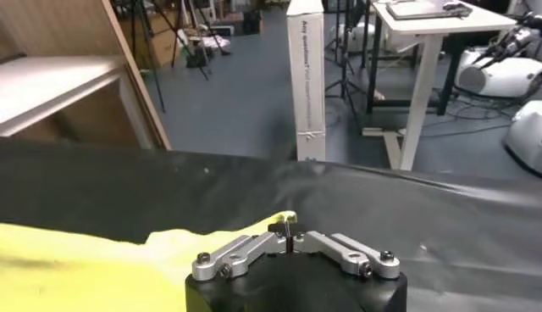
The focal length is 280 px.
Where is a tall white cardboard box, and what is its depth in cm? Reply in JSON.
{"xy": [311, 16], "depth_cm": 86.3}
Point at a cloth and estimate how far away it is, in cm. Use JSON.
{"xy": [70, 272], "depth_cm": 28.0}
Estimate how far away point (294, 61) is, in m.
0.950
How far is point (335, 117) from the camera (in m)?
2.126
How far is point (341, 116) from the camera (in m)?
2.116
